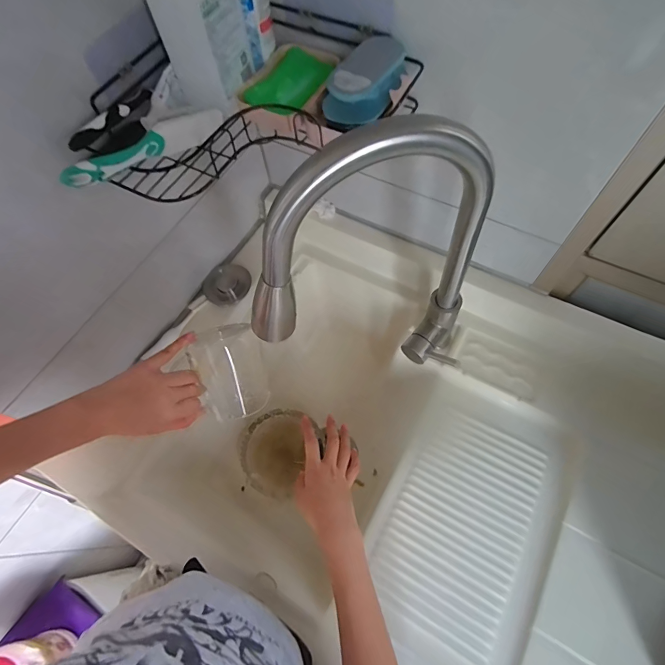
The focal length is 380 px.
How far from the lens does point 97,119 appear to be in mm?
384

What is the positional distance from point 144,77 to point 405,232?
16.09 inches

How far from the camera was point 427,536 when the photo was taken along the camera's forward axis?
1.803 ft

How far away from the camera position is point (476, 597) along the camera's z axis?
49.4 centimetres

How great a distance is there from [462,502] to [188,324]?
20.31 inches

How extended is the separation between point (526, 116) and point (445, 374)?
364mm

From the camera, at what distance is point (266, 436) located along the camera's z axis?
2.438 feet

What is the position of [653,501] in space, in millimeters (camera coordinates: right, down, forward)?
(550, 290, 660)

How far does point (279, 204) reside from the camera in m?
0.303

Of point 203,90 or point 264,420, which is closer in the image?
point 203,90

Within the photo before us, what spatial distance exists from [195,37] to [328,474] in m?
0.501

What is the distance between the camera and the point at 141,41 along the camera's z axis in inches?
15.87

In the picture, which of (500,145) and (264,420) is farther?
(264,420)

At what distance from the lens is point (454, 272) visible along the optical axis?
0.469 metres

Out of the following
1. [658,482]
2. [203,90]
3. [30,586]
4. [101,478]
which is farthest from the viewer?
[30,586]

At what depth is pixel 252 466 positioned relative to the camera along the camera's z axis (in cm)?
72.1

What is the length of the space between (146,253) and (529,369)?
0.599m

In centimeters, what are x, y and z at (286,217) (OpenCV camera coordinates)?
(-3.7, -9.3, 31.0)

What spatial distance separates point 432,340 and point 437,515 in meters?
0.257

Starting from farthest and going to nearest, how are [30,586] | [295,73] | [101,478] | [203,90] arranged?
[30,586]
[101,478]
[295,73]
[203,90]

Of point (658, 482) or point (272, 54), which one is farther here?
point (658, 482)

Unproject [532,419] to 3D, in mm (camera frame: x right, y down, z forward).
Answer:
(300, 130, 577)

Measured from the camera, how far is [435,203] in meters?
0.576
